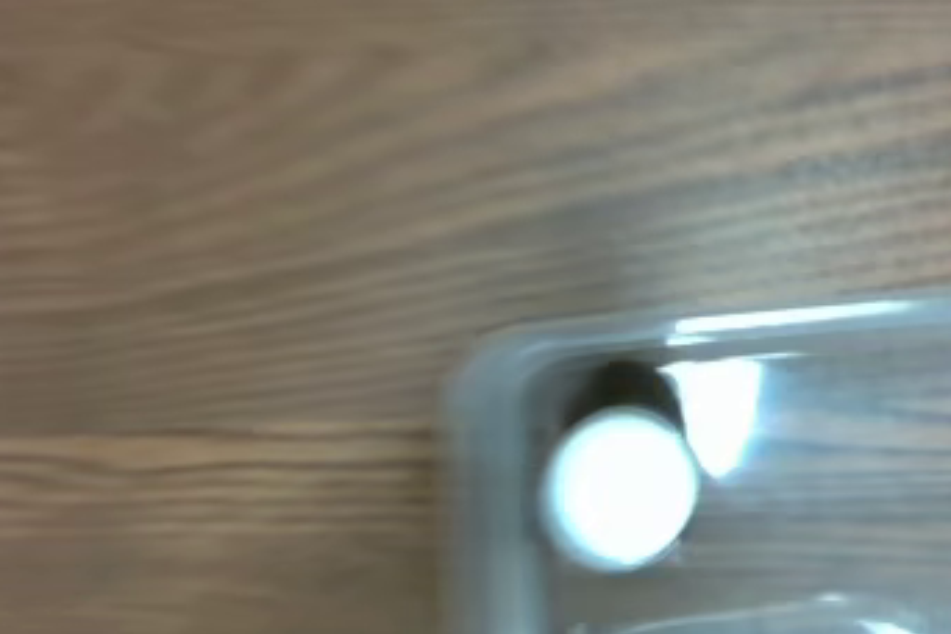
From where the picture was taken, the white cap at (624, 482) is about 18 cm away.
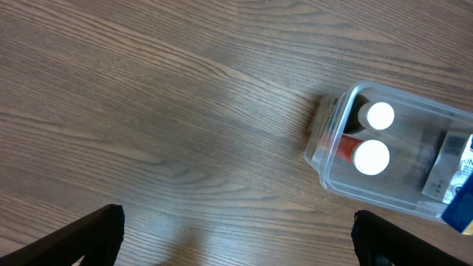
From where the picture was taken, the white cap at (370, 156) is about 22 cm away.
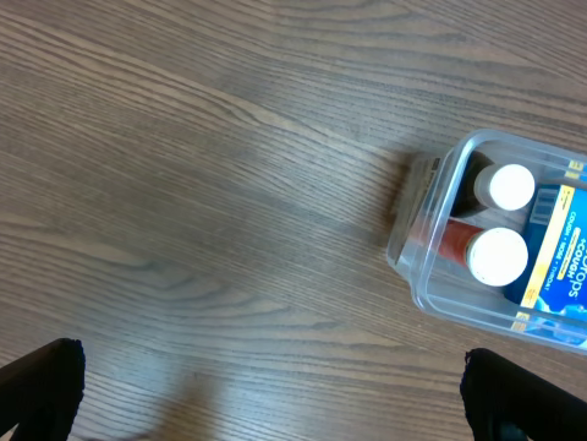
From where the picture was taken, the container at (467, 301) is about 31 cm away.
